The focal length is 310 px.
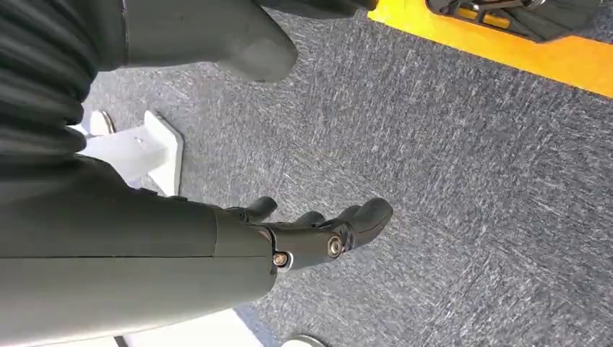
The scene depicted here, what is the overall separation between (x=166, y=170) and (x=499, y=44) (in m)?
1.086

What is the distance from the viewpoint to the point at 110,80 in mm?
1410

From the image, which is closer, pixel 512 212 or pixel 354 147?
pixel 512 212

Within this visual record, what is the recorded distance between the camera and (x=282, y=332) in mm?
982

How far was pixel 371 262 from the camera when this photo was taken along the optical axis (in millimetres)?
697

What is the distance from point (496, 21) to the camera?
1.434 feet

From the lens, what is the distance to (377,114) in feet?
1.982

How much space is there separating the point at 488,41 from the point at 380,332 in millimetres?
631

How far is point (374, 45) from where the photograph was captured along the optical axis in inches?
22.71

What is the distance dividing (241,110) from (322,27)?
1.101 ft

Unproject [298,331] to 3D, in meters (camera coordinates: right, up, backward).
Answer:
(-0.024, -0.462, -0.923)

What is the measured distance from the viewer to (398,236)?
639 millimetres

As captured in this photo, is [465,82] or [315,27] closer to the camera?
[465,82]

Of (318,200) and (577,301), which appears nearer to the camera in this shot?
(577,301)

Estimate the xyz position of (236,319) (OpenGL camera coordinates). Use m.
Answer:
(-0.269, -0.544, -1.180)

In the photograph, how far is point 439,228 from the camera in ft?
1.898

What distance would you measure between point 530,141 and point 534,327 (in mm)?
310
